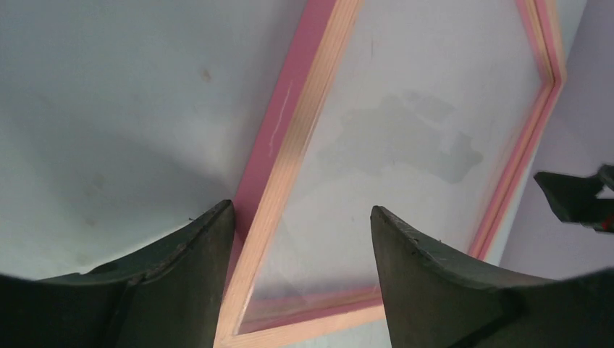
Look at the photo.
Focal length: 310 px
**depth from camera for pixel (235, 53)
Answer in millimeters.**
roughly 128 mm

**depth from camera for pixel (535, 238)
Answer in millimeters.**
roughly 621 mm

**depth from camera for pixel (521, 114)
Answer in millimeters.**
roughly 416 mm

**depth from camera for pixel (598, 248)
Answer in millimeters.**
roughly 551 mm

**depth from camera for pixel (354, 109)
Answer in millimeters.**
roughly 192 mm

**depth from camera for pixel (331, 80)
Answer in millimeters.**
roughly 156 mm

